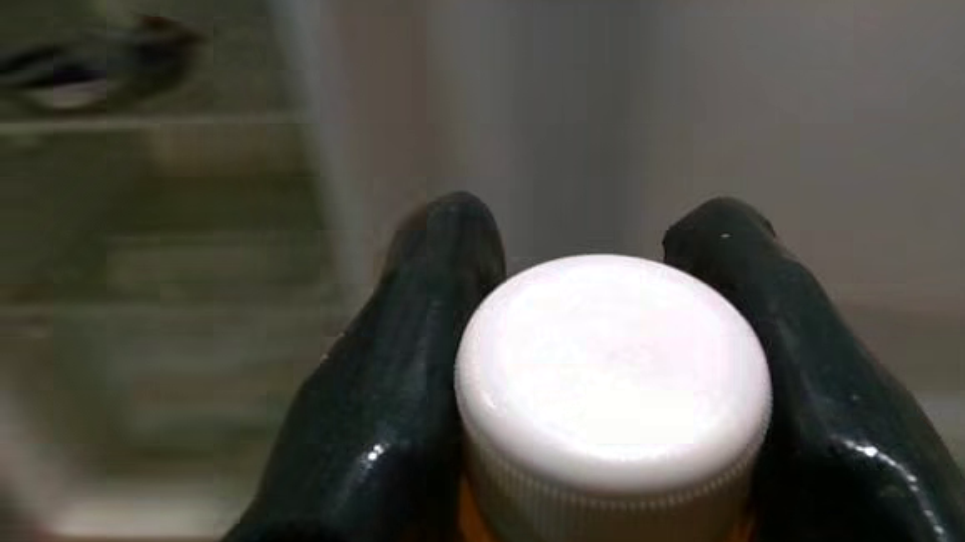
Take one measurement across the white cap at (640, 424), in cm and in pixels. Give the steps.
Real size ≈ 2.7 cm
Edges: (461, 408), (762, 435)
Size in pixels = √((762 - 461)² + (435 - 408)²) = 302 px
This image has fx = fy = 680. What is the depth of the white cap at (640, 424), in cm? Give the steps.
Depth = focal length × real size / size in pixels = 680 × 2.7 / 302 = 6.1 cm
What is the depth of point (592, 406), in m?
0.059
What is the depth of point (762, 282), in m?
0.073
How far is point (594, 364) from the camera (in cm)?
6.2
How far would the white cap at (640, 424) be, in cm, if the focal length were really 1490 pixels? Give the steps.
Depth = focal length × real size / size in pixels = 1490 × 2.7 / 302 = 13.3 cm
